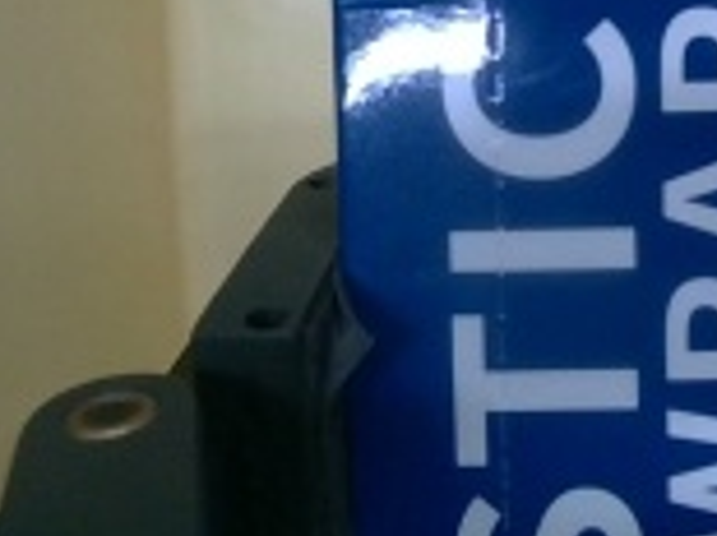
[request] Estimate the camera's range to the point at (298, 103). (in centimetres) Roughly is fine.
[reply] 31 cm.
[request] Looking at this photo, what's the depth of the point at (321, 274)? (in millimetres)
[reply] 81 mm.
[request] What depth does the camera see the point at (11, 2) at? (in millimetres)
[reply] 207 mm.
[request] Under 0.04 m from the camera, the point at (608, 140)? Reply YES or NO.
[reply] NO.
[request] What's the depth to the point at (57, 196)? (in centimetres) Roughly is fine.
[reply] 23 cm.
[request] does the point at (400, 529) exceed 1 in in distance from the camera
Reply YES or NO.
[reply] YES.
